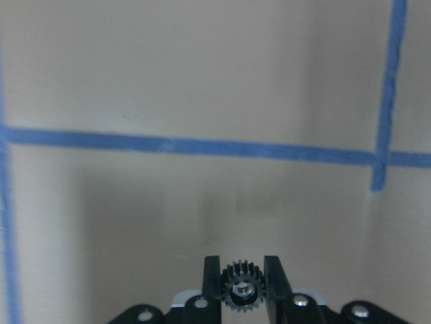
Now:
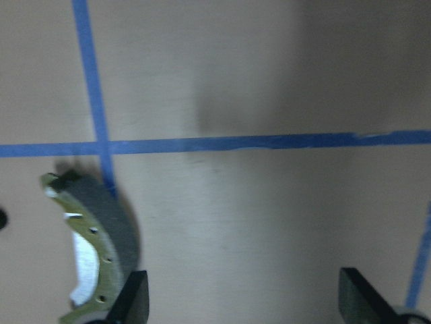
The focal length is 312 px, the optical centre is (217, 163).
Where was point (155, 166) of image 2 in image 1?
out of view
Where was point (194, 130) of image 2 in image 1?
out of view
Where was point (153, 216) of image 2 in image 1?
out of view
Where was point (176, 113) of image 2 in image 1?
out of view
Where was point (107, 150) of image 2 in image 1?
out of view
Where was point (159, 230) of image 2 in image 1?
out of view
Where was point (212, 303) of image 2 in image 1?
out of view
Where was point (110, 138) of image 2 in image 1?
out of view
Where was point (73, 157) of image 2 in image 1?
out of view
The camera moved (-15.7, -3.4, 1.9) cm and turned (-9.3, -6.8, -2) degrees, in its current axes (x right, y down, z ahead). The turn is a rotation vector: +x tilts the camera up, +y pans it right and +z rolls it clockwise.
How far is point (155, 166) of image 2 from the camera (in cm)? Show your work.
Match in image 1: out of view, so can't triangulate
Depth by eye ~ 23.3 cm
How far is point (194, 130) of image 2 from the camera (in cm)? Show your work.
Match in image 1: out of view, so can't triangulate
Depth by eye ~ 22.2 cm
